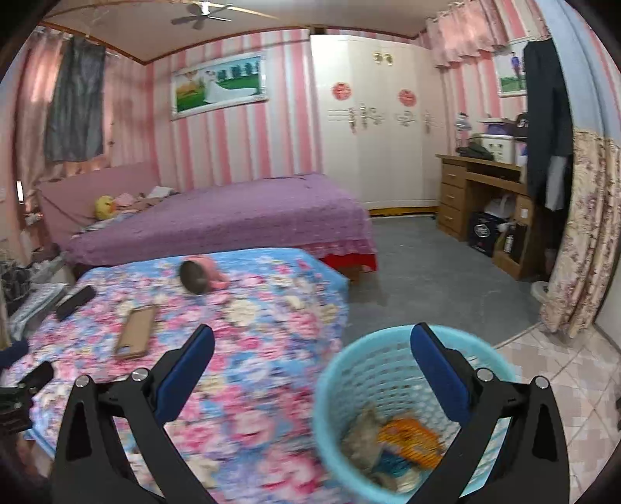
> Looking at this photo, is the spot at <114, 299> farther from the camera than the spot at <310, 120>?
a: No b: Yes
a: No
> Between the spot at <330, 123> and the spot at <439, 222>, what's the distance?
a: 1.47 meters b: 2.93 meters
a: 1.47 meters
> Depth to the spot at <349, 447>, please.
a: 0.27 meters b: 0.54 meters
a: 0.27 meters
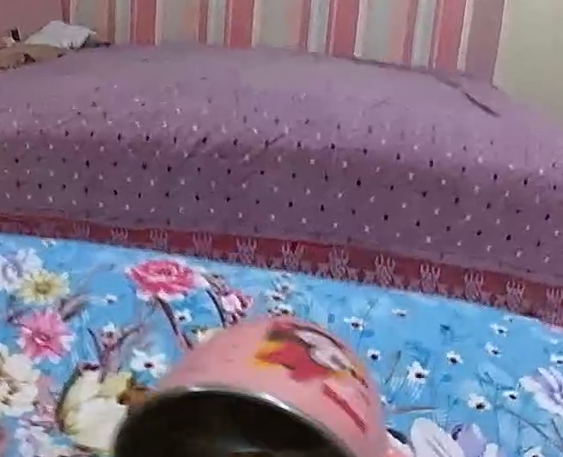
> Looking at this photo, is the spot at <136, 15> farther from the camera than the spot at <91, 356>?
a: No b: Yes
b: Yes
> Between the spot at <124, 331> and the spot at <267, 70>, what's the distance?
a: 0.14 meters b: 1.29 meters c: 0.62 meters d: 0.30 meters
b: 1.29 meters
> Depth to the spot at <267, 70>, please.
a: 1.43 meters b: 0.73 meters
a: 1.43 meters
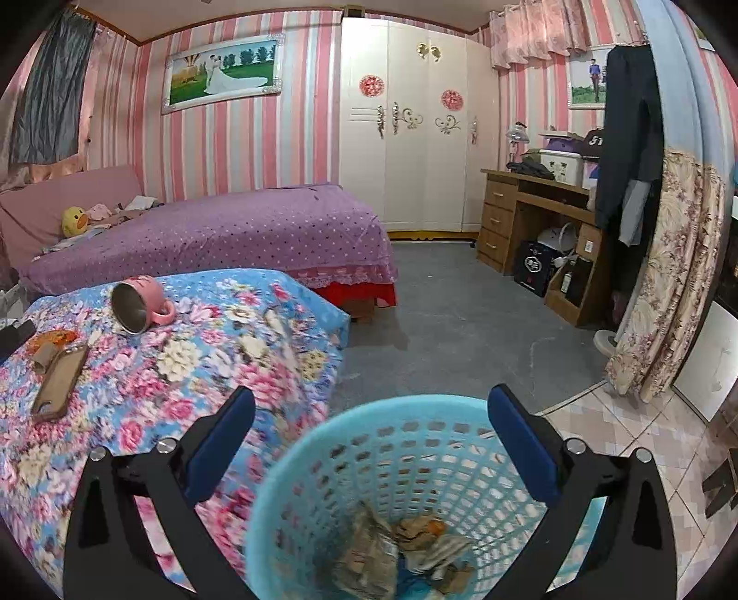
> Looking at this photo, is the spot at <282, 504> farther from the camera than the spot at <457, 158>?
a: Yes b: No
b: No
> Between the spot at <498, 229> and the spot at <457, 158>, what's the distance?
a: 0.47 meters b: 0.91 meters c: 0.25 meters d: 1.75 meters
b: 0.91 meters
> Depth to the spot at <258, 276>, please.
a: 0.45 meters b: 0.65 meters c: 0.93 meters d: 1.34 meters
a: 0.45 meters
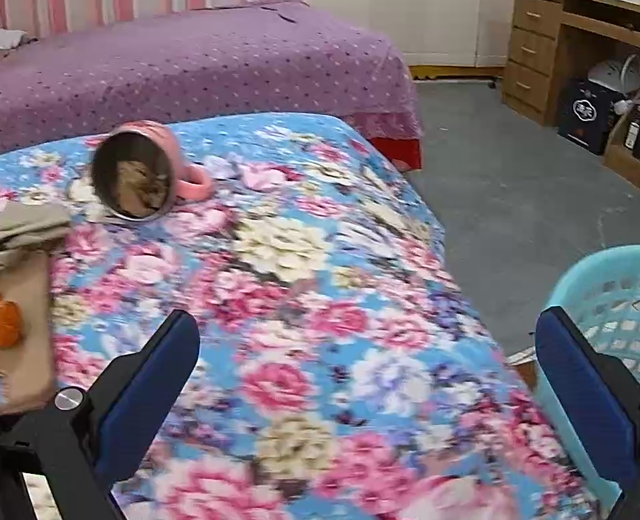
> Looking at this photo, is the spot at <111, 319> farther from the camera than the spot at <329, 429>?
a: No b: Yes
b: Yes
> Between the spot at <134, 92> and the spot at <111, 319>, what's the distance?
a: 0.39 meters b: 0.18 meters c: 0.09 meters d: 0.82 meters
d: 0.82 meters
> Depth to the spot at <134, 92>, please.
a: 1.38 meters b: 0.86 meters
b: 0.86 meters
